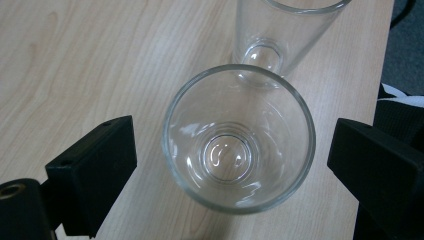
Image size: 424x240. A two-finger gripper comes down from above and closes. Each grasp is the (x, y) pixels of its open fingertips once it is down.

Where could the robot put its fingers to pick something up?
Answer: [[163, 110], [307, 181]]

